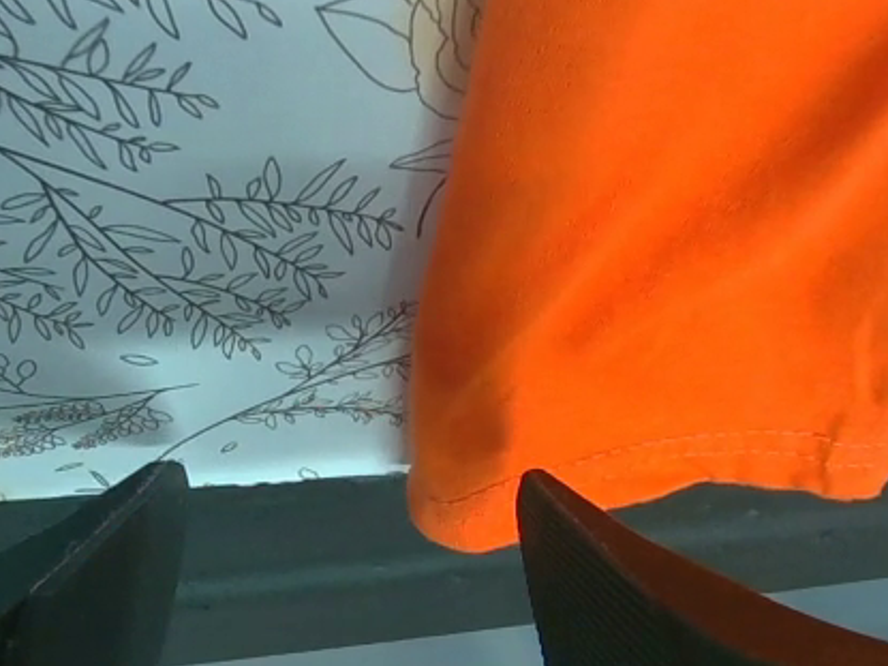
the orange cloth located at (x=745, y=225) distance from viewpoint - 5.0 in
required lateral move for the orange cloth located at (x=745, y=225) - right
